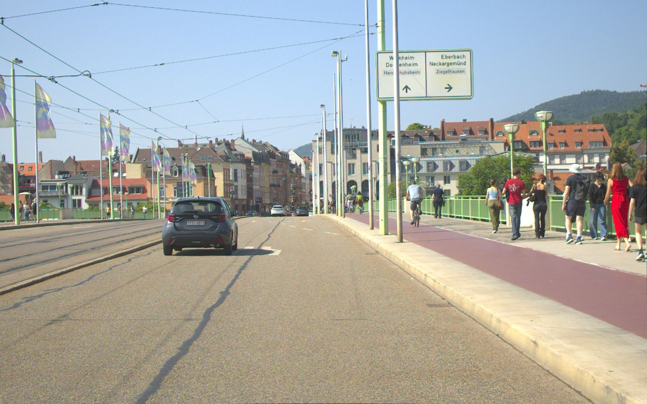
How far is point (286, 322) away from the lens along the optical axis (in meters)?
13.1

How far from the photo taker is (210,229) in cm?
2819

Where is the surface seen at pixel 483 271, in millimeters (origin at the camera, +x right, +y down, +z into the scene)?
(2514, 1139, 17969)

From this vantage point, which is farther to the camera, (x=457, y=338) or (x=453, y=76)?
(x=453, y=76)

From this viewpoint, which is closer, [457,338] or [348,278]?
[457,338]

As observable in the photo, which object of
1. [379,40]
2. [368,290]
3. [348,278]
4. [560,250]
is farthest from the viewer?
[379,40]

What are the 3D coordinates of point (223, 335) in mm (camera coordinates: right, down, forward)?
(-1009, 1410, 11920)

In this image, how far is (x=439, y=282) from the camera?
18.2 metres

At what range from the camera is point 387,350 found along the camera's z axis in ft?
35.6

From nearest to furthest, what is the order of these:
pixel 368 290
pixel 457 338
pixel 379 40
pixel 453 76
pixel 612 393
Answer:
pixel 612 393, pixel 457 338, pixel 368 290, pixel 453 76, pixel 379 40

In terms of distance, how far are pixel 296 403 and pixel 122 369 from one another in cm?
226

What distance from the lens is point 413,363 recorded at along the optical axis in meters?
10.1

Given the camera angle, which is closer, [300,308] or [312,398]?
[312,398]

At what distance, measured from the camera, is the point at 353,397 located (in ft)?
27.7

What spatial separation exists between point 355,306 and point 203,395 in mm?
6538

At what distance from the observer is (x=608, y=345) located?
9.59 m

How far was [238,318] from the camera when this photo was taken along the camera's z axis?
528 inches

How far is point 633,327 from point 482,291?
13.9 feet

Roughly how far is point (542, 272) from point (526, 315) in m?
5.65

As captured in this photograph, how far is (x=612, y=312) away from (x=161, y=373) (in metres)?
4.91

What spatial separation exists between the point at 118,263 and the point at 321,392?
1535 cm

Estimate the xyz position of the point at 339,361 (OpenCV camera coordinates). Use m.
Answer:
(0.16, 1.44, 10.22)

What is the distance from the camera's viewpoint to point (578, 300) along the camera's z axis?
43.4ft
